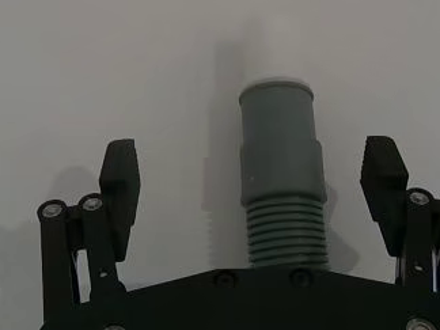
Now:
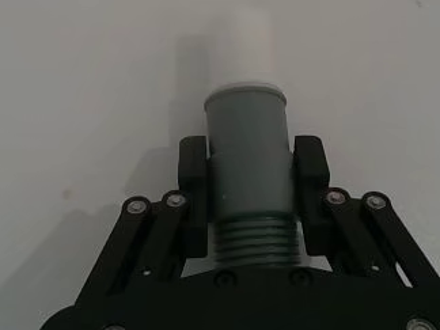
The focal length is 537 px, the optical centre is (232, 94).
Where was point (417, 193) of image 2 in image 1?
out of view
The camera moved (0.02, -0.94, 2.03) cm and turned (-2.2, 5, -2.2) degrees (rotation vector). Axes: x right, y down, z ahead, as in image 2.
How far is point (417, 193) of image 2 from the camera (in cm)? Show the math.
Match in image 1: out of view, so can't triangulate
Estimated depth ≈ 16.8 cm
